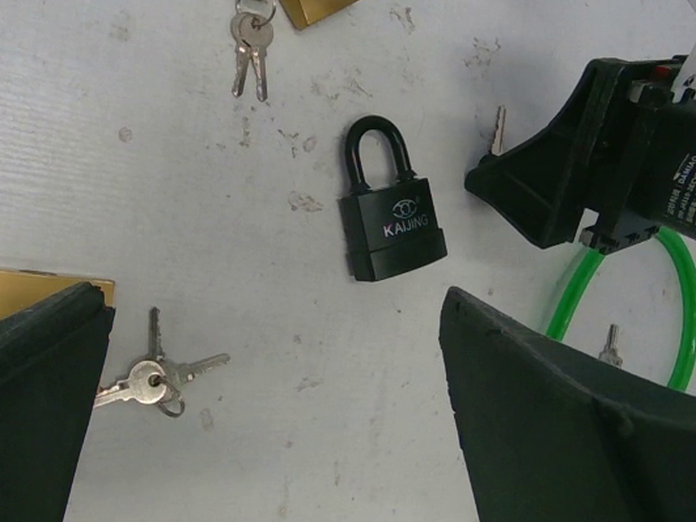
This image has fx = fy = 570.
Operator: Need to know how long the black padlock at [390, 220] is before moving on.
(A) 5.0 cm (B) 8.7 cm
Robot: B
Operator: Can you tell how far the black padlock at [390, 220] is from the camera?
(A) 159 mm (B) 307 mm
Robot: B
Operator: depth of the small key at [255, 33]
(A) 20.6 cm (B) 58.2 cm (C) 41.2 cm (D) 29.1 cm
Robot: D
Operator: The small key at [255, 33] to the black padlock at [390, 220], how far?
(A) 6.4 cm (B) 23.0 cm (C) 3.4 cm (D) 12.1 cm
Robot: D
